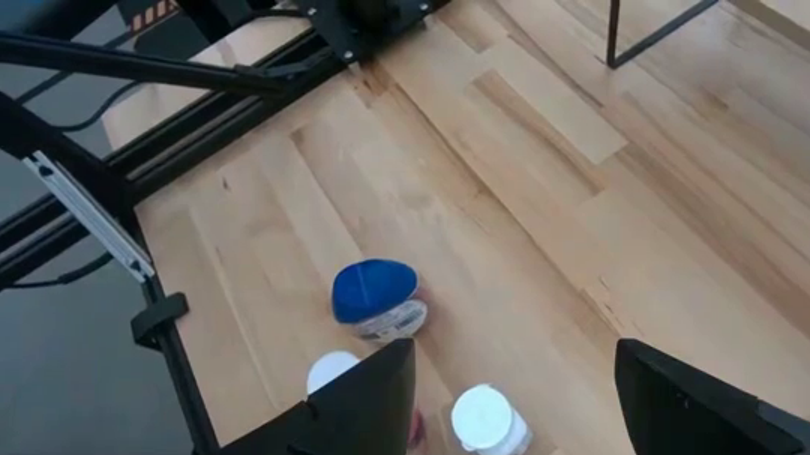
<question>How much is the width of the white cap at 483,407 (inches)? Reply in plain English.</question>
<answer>Something like 1.5 in.</answer>
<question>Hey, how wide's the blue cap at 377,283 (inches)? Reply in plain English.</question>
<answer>About 1.6 in.</answer>
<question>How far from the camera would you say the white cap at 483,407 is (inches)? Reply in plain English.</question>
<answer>That's 12.4 in.</answer>
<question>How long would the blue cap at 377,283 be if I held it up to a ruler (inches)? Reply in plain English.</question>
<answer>Probably 2.5 in.</answer>
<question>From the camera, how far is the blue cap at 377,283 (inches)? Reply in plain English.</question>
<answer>About 14.1 in.</answer>
